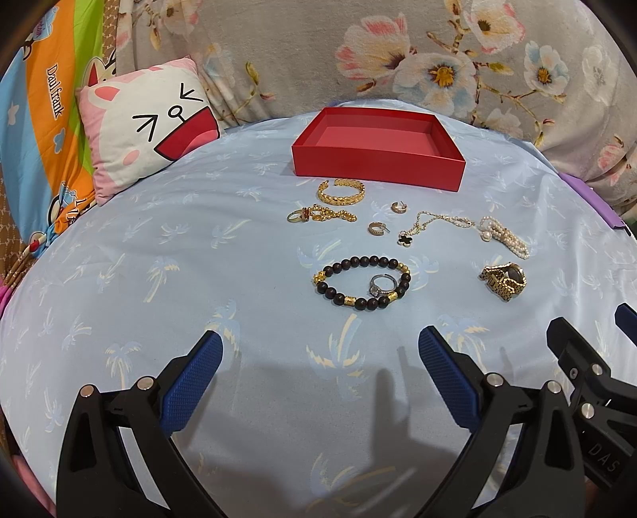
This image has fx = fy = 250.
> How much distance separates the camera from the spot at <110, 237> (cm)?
About 26.2 centimeters.
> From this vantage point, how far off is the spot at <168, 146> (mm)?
Depth: 429 millimeters.
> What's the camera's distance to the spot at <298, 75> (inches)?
Maybe 19.2 inches.
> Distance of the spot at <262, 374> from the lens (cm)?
Depth: 13.4 centimeters.
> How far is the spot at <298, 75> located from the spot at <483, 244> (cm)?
Best guess: 56.6 centimeters.
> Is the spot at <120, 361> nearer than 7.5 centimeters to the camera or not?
No.
